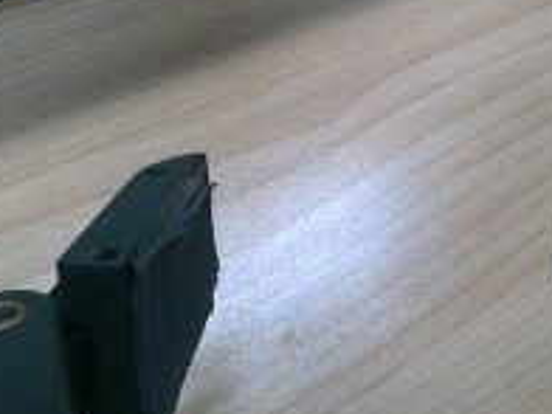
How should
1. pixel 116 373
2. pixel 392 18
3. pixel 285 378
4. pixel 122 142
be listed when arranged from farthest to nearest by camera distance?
pixel 392 18
pixel 122 142
pixel 285 378
pixel 116 373

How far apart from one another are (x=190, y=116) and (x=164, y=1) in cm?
4.2

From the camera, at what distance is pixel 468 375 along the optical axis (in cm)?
14.5

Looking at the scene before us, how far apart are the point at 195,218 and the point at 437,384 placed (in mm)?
81

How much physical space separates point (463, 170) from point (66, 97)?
0.11 m

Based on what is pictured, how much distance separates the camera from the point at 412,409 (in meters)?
0.14

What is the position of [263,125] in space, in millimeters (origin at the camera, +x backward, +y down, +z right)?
(-172, -23, -3)

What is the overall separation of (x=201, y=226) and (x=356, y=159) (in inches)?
3.14

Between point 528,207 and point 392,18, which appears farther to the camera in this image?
point 392,18

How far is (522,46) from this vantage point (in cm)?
19.4

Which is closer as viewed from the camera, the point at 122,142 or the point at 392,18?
the point at 122,142

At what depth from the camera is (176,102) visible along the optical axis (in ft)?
0.56

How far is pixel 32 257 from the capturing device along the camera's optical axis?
0.492 feet

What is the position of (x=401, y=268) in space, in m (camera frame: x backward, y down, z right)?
(-0.156, 0.016, 0.033)

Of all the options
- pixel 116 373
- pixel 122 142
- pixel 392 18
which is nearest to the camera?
pixel 116 373

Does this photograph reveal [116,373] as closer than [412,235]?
Yes

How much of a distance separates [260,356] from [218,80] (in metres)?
0.08

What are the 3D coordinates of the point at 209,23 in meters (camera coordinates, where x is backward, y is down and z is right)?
(-0.185, -0.054, -0.019)

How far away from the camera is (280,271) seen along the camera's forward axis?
0.15m

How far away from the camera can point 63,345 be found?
7.2 cm

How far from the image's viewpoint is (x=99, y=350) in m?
0.08

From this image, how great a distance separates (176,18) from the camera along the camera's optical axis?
0.18m

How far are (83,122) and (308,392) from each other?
0.297ft
